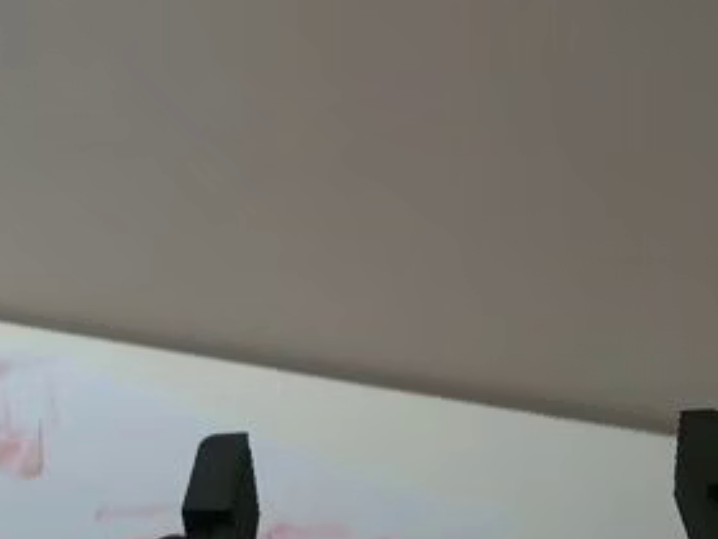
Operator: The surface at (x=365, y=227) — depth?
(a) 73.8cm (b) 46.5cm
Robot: b
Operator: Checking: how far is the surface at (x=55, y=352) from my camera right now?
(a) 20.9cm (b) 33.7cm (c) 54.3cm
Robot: c
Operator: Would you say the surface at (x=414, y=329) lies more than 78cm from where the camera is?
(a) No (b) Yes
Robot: a
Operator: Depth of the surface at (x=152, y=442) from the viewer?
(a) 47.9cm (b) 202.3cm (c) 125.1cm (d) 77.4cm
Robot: a
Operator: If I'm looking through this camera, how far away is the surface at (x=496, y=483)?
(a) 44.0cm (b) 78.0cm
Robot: a
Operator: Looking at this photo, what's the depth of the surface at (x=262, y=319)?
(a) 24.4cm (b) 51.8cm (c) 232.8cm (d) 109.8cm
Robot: b
